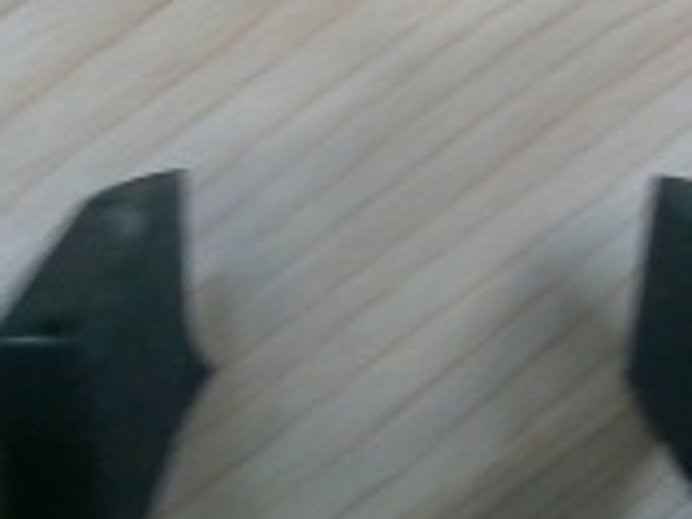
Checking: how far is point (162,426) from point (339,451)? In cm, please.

Somewhere around 2.8 cm.

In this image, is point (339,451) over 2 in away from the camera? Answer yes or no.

Yes

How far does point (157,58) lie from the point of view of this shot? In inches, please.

I'd estimate 4.9 in.

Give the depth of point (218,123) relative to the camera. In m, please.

Around 0.122 m.

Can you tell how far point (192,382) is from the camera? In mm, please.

Point (192,382) sits about 109 mm away.

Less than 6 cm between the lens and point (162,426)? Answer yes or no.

No

